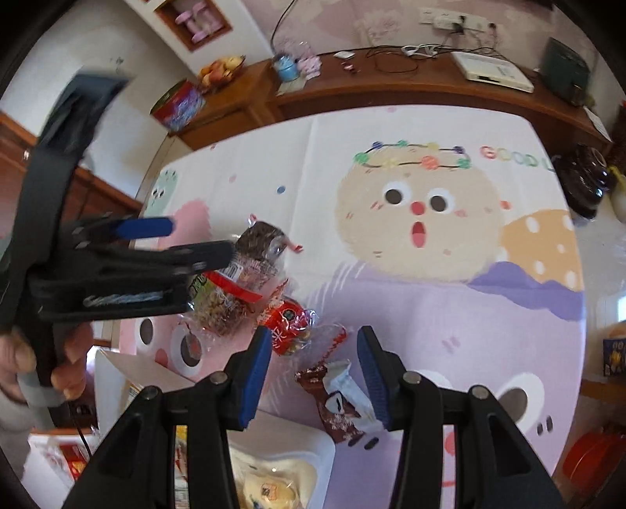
- What's the as-the-crow-flies distance from the nut bag at (222, 301) to the red packet at (287, 322) in cm? Answer in a sentence.
- The nut bag at (222, 301) and the red packet at (287, 322) are 7.2 cm apart.
- Please verify whether the lens is less than 140 cm from the red tin at (178, 105). (yes/no)
- Yes.
- If I'm looking through this camera, how far away is the nut bag at (222, 301) in cm? Answer in a sentence.
- The nut bag at (222, 301) is at a depth of 21.7 cm.
- How far does the camera sit from the wooden sideboard at (411, 84) in cm? Answer in a sentence.
- Looking through the camera, the wooden sideboard at (411, 84) is about 62.3 cm away.
- Looking at this photo, what's the depth of the red packet at (287, 322) in cm? Answer in a sentence.
- The red packet at (287, 322) lies at roughly 19.0 cm from the camera.
